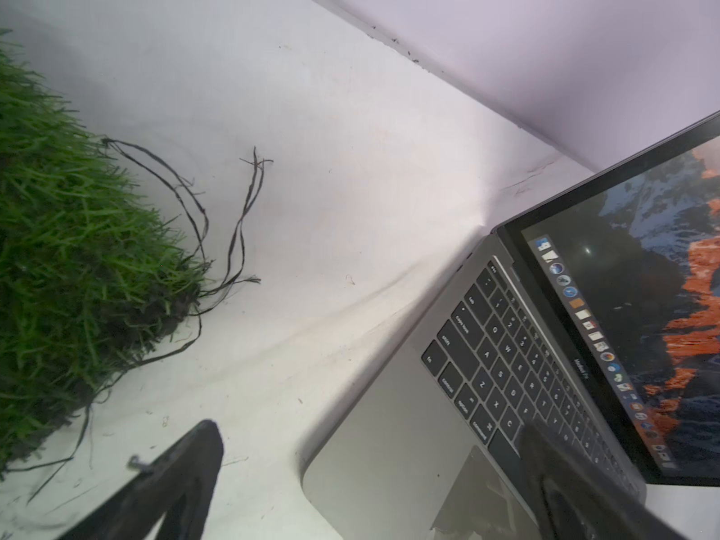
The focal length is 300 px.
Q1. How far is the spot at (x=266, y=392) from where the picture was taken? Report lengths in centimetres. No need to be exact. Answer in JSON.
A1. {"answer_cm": 16}

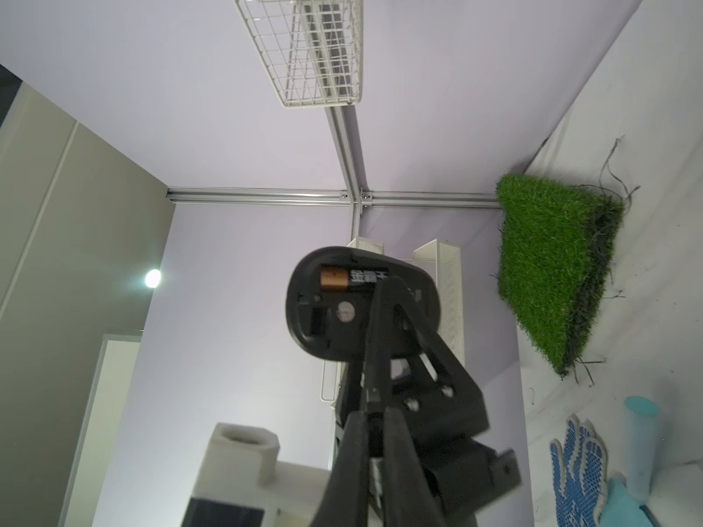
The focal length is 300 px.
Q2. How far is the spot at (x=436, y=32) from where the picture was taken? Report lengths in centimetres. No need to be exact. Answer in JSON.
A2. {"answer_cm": 40}

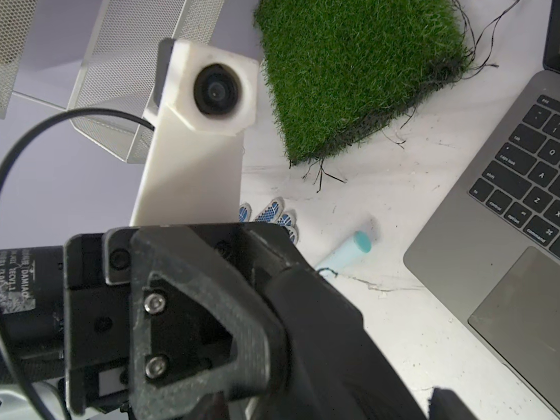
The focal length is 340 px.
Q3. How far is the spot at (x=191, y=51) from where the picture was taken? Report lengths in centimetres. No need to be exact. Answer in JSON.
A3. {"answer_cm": 14}

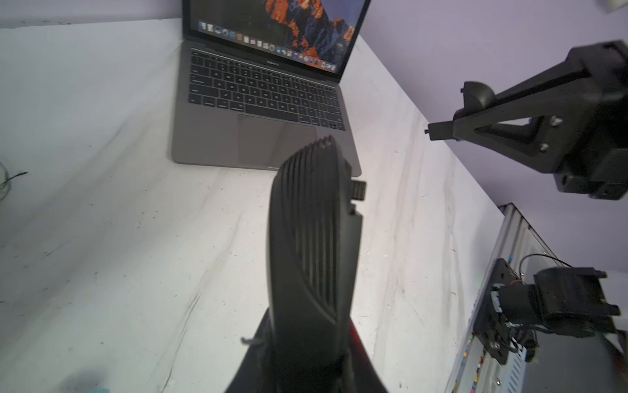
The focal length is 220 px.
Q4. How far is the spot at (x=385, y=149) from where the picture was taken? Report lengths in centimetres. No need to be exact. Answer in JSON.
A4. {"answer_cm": 48}

